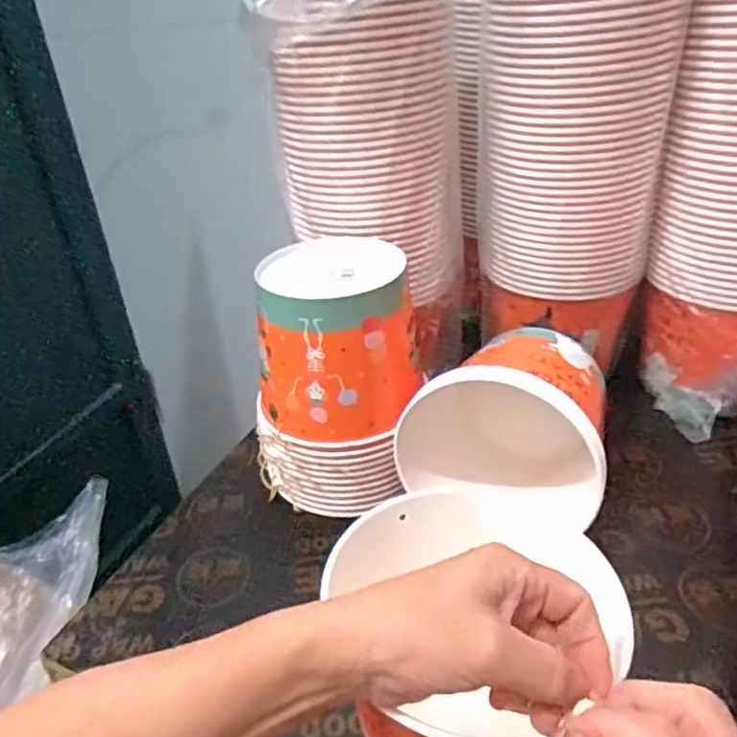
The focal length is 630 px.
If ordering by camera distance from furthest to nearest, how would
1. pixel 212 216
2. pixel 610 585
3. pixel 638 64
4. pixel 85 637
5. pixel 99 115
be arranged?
pixel 212 216 > pixel 99 115 > pixel 638 64 > pixel 85 637 > pixel 610 585

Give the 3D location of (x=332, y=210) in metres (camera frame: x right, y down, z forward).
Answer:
(-0.036, -0.153, 0.616)

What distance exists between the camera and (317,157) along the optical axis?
59.0 centimetres

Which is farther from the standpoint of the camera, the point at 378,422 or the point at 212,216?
the point at 212,216

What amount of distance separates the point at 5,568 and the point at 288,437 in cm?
42.6

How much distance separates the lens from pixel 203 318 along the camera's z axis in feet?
5.10

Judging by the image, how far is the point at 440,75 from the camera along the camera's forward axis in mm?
577

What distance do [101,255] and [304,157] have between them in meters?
1.02

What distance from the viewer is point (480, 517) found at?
0.43 metres

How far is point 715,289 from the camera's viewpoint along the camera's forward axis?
612mm

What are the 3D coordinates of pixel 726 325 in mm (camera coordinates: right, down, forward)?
(334, -40, 615)

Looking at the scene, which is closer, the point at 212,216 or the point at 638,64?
the point at 638,64

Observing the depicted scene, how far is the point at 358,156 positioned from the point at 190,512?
37.9 cm

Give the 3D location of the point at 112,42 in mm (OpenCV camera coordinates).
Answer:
(-531, -675, 1289)

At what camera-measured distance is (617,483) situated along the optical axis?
0.62m

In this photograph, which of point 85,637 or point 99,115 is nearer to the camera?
point 85,637

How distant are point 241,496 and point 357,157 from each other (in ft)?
1.14

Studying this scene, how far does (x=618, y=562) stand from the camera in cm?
53.7

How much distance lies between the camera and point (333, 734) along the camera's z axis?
1.396ft

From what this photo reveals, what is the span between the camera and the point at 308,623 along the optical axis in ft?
0.94

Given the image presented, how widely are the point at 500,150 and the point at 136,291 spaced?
1125mm

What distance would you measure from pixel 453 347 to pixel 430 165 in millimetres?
223

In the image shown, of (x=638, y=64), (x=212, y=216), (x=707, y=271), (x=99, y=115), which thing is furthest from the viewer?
(x=212, y=216)
